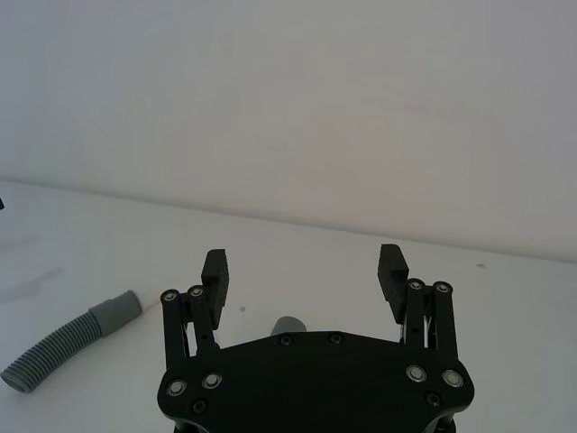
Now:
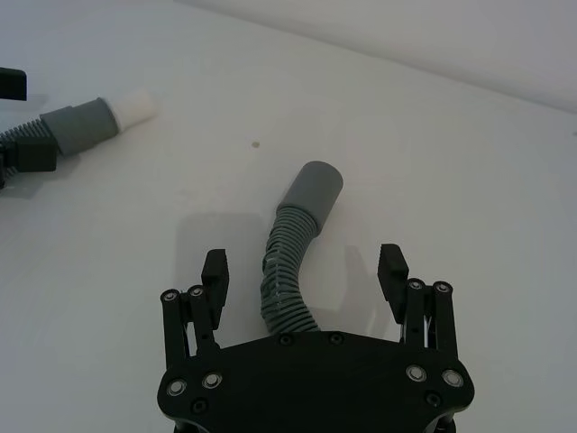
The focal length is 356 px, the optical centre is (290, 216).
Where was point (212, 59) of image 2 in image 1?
[205, 247]
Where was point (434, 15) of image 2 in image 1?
[360, 198]
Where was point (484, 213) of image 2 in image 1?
hidden
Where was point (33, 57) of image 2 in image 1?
[74, 262]
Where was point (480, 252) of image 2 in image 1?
hidden
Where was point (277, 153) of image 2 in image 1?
[258, 313]
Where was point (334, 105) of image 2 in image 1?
[298, 270]
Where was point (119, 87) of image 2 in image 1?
[138, 277]
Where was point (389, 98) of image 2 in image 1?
[338, 259]
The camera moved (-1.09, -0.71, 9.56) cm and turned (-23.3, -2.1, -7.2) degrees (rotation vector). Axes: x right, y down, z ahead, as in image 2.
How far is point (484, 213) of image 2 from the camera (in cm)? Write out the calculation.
Match in image 1: hidden, so can't triangulate
Estimated depth ~ 24.2 cm
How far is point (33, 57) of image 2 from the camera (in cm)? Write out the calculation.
Match in image 1: (74, 262)
Lens distortion: small
Without the rotation = (74, 262) rotated by (23.3, 2.1, 7.2) degrees = (87, 87)
Disparity in x = 87 - 33 = 54 px
Pixels from centre = 87 - 290 = -203 px
Depth = (focal length * move right - pixels from centre * move ahead) / disparity = (356 * (-1.09) - (-203) * 9.56) / 54 = (-388.04 - (-1940.68)) / 54 = 1552.64 / 54 = 28.8 cm
